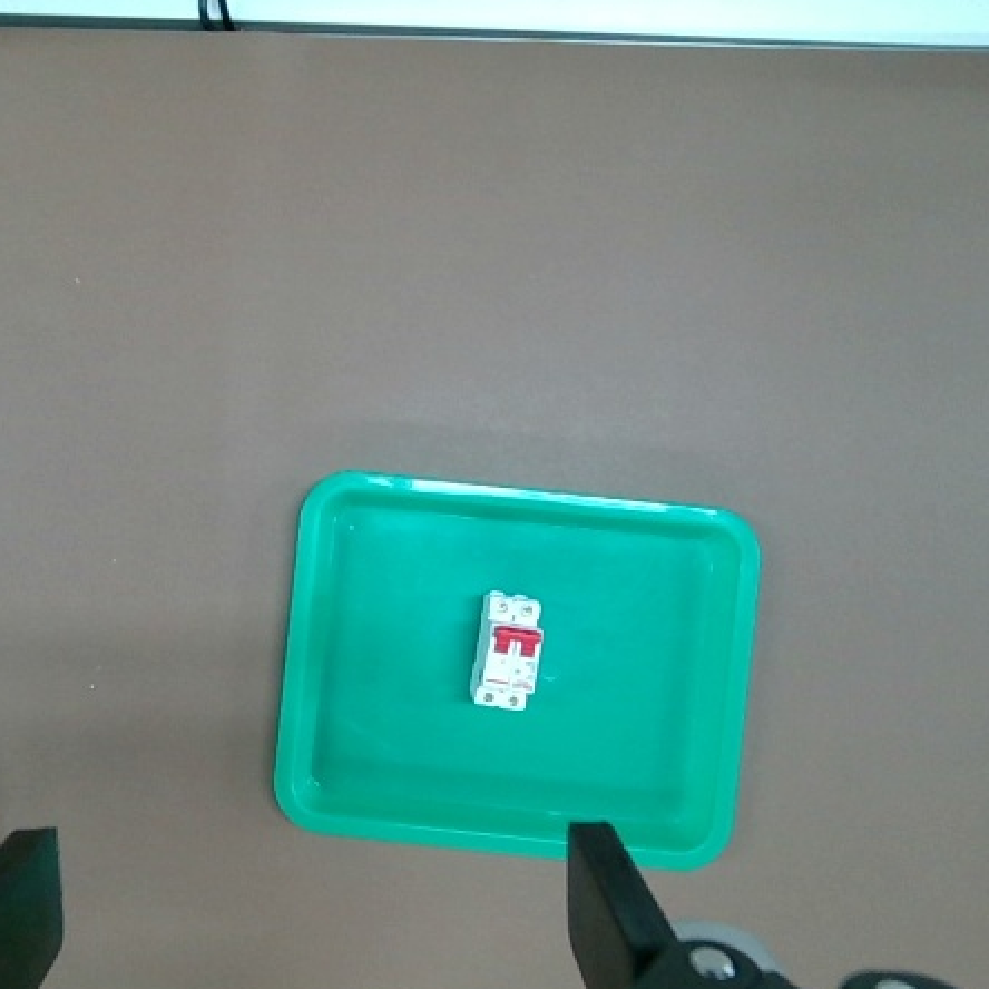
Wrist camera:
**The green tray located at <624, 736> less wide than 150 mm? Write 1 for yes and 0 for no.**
0

